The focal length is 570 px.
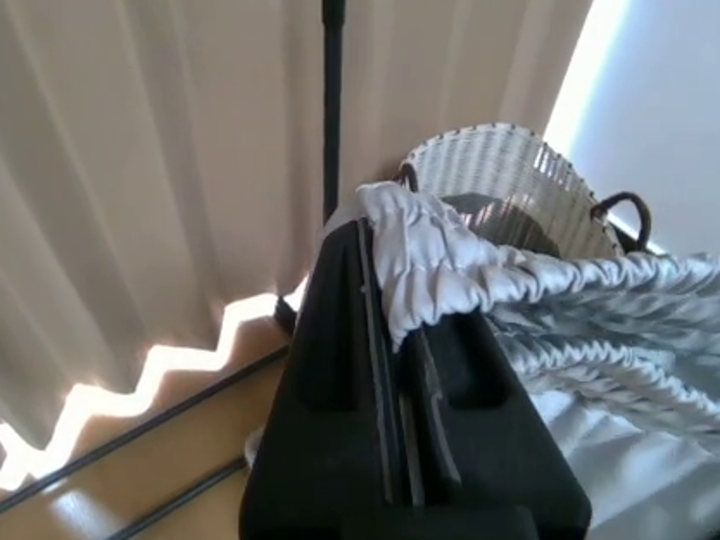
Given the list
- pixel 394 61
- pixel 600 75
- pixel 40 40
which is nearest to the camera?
pixel 40 40

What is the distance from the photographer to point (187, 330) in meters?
1.092

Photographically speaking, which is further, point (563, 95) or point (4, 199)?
point (563, 95)

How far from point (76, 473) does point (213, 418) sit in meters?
0.256

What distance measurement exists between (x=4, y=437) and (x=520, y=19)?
4.101 ft

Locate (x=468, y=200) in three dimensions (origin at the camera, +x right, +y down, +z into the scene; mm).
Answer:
(209, -136, 1103)

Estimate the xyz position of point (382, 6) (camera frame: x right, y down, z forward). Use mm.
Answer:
(34, -419, 887)

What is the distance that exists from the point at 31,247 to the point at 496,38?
35.98 inches

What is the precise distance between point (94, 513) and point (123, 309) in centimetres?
35.7

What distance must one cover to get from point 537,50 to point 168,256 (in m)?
0.893

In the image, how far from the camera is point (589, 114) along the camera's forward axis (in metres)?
1.386

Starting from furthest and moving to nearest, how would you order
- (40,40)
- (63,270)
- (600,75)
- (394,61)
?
(600,75) → (394,61) → (63,270) → (40,40)

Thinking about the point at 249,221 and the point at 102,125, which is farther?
the point at 249,221

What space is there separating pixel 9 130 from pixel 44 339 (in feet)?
1.243

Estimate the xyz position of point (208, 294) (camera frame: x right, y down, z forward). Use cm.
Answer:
(-29.0, 4.4, 106.3)

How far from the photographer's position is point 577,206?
3.152 feet

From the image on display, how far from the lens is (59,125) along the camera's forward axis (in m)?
0.699

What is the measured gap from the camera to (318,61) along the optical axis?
0.882 metres

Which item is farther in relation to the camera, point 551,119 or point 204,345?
point 551,119

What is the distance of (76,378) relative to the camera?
3.300 feet

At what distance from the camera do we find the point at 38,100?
2.184 ft

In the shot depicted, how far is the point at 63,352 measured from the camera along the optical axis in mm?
939

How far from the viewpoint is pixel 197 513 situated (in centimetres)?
96.6
